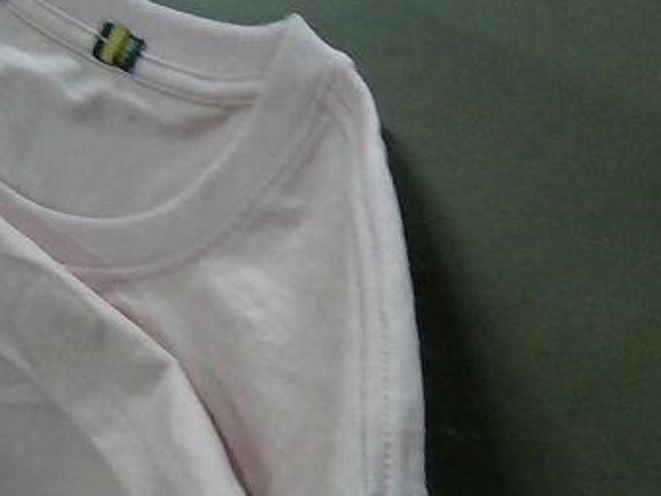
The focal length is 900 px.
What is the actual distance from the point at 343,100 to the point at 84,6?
99 millimetres

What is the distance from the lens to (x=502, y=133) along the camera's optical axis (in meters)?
0.261

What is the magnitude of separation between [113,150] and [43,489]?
4.44 inches

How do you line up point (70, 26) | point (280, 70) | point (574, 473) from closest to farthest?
1. point (574, 473)
2. point (280, 70)
3. point (70, 26)

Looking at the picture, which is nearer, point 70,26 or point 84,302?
point 84,302

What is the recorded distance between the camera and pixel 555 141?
0.258 meters

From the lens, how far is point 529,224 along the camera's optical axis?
256 millimetres

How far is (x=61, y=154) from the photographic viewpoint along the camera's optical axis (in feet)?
0.935

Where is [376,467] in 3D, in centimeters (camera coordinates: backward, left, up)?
(-19.5, -1.0, -4.8)

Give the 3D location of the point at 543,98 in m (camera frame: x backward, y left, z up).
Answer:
(-0.260, -0.058, 0.041)

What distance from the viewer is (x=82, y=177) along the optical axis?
0.283 m

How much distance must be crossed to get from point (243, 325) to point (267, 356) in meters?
0.012

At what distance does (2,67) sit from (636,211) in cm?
20.1

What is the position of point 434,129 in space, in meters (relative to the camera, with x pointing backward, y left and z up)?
(-0.266, -0.029, 0.034)

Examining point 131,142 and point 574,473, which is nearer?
point 574,473

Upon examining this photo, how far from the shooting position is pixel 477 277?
0.258 metres

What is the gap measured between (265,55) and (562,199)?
0.095 m

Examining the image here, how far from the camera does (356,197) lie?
0.791 ft

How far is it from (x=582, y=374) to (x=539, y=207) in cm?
4.7

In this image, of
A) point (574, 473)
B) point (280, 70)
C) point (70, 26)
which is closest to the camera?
point (574, 473)

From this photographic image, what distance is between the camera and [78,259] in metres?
0.277

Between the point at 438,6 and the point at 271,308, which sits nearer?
the point at 271,308

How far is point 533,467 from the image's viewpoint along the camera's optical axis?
248 mm
